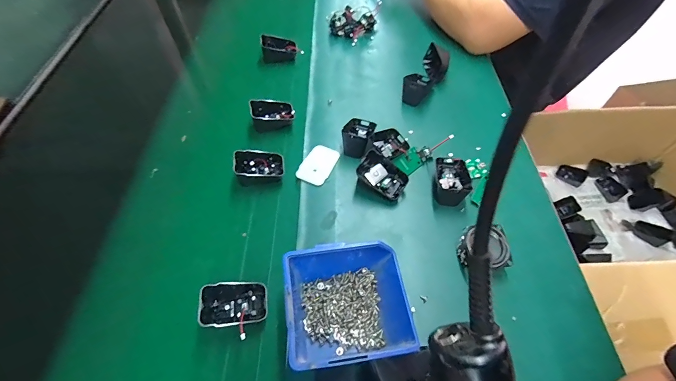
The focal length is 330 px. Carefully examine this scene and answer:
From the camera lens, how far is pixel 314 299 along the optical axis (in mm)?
366

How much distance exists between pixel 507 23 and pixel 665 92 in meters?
1.185

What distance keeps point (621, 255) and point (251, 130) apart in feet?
2.944

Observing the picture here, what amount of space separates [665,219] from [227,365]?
1.065m

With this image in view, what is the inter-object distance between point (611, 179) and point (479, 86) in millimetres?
591

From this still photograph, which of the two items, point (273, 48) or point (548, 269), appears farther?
point (273, 48)

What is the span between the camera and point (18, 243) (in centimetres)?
61.8

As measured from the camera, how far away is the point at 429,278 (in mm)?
387

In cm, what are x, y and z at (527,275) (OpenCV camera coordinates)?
(22.8, 10.2, 39.0)

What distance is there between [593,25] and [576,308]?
2.030ft

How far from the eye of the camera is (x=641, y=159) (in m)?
0.874

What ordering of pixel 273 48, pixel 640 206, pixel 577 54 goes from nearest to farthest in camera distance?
1. pixel 273 48
2. pixel 577 54
3. pixel 640 206

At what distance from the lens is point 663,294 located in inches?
19.76

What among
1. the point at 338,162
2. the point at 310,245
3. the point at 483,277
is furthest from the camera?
the point at 338,162

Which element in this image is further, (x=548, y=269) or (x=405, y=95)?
(x=405, y=95)

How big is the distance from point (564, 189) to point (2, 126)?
126.9cm

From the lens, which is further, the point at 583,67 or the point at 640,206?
the point at 640,206

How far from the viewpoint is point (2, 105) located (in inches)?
23.37

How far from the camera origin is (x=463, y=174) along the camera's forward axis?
45.1 cm

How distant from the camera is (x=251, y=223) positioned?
448 millimetres

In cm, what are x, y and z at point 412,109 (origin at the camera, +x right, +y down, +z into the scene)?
(12.7, -13.9, 56.1)

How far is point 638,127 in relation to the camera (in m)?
0.830

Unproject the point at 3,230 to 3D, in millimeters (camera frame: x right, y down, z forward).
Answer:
(-609, 74, 597)
